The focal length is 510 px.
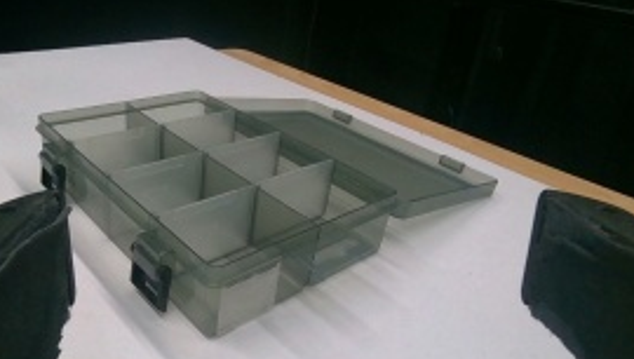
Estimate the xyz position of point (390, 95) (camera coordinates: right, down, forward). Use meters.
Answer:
(0.228, -0.269, 1.663)

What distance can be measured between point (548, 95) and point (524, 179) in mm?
1193

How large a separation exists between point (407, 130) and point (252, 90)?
0.558 ft

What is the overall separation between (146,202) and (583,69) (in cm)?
146.3

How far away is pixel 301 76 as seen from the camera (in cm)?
69.7

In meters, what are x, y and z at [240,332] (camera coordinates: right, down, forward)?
(-0.036, 0.071, 0.234)

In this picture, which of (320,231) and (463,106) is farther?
(463,106)

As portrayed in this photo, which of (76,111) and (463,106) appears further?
(463,106)

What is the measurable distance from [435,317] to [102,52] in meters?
0.52

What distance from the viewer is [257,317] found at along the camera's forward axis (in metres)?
0.24

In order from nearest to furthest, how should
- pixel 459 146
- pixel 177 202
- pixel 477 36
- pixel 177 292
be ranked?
pixel 177 292 < pixel 177 202 < pixel 459 146 < pixel 477 36

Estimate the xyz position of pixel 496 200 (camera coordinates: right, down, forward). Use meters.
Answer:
(0.133, 0.016, 0.403)

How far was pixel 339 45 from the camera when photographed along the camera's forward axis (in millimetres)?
1478

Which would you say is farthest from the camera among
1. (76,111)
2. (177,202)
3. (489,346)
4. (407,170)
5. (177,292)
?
(407,170)

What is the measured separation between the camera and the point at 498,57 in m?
1.52

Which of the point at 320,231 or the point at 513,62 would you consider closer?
the point at 320,231

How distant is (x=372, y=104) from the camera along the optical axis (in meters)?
0.63

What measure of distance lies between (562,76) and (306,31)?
71.6 cm

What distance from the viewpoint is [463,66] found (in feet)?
5.10

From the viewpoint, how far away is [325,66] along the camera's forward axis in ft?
4.99

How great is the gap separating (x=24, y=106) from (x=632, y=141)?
154.2 cm

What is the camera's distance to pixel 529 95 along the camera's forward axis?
153.4 centimetres

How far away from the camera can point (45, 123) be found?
0.31 metres
